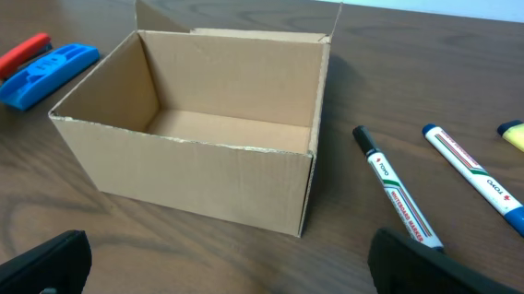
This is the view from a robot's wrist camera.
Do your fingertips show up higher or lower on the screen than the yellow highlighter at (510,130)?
In the photo, the fingertips appear lower than the yellow highlighter at (510,130).
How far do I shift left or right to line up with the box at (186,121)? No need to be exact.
The lateral move that lines the hand up with the box at (186,121) is 46 mm to the left.
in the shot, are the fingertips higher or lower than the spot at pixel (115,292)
The fingertips are higher in the shot.
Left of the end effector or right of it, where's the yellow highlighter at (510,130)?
With respect to the fingers, the yellow highlighter at (510,130) is located on the right.
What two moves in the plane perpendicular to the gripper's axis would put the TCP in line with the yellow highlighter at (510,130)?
In the gripper's own frame, pointing the fingers straight at the yellow highlighter at (510,130) calls for a shift of 269 mm to the right and 35 mm down.
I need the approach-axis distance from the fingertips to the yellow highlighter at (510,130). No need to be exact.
The fingertips would come level with the yellow highlighter at (510,130) after a forward move of 191 mm.
